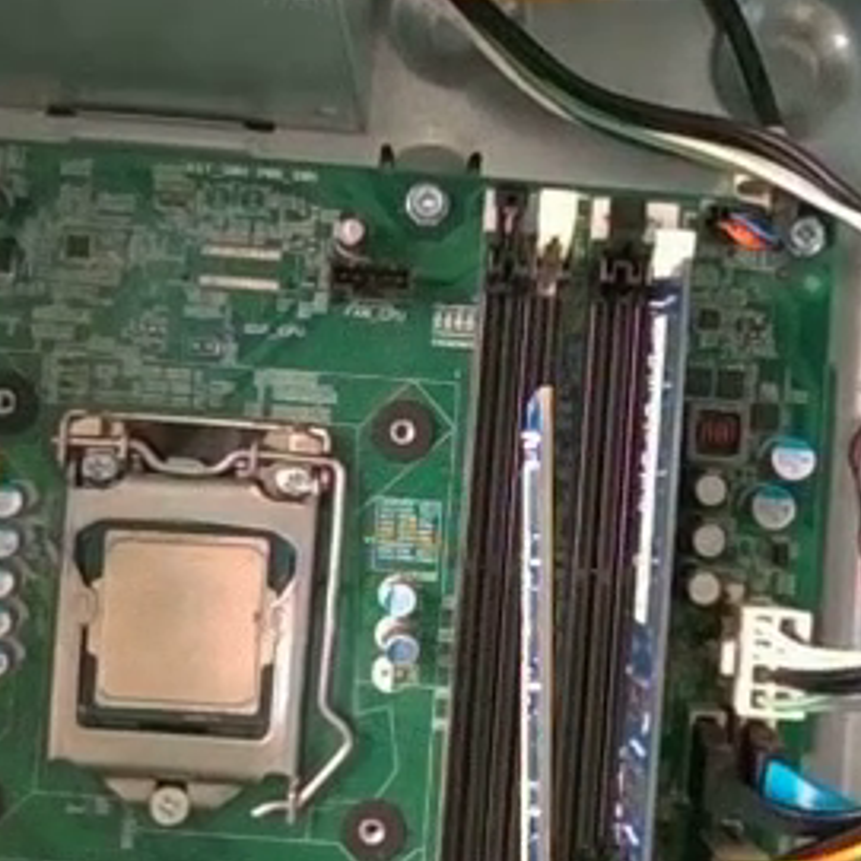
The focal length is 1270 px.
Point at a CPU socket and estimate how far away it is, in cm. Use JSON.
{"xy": [201, 525], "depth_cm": 23.2}
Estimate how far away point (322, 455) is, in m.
0.24
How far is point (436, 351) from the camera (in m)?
0.24
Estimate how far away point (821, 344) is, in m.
0.24
